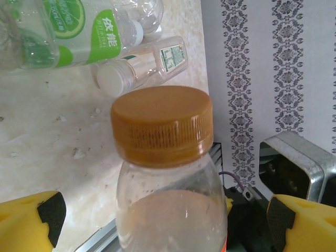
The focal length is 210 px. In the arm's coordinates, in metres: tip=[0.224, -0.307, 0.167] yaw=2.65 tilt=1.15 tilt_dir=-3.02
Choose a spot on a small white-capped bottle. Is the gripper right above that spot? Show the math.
Small white-capped bottle: at (137, 66)
Spot straight below the gripper: (3, 176)
Error right in the image ≈ 0.110 m
Error up in the image ≈ 0.123 m
Image right, in the arm's axes = (cos(yaw), sin(yaw)) = (cos(2.65), sin(2.65)) = (-0.882, 0.472)
Image up, in the arm's axes = (-sin(yaw), cos(yaw)) = (-0.472, -0.882)
Move = error right × image right + error up × image up = 0.110 × (-0.882, 0.472) + 0.123 × (-0.472, -0.882) = (-0.155, -0.057) m
New position = tip + move = (0.224, -0.307) + (-0.155, -0.057) = (0.069, -0.364) m
Length of the move = √((-0.155)² + (-0.057)²) = 0.165 m
Lined up (within 0.02 m)? 0.165 ≥ 0.02, so no
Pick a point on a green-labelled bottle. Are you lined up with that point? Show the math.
Green-labelled bottle: at (74, 25)
Spot straight below the gripper: (3, 176)
Error right in the image ≈ 0.013 m
Error up in the image ≈ 0.119 m
Image right, in the arm's axes = (cos(yaw), sin(yaw)) = (cos(2.65), sin(2.65)) = (-0.882, 0.472)
Image up, in the arm's axes = (-sin(yaw), cos(yaw)) = (-0.472, -0.882)
Move = error right × image right + error up × image up = 0.013 × (-0.882, 0.472) + 0.119 × (-0.472, -0.882) = (-0.068, -0.099) m
New position = tip + move = (0.224, -0.307) + (-0.068, -0.099) = (0.156, -0.406) m
Length of the move = √((-0.068)² + (-0.099)²) = 0.120 m
Lined up (within 0.02 m)? 0.120 ≥ 0.02, so no
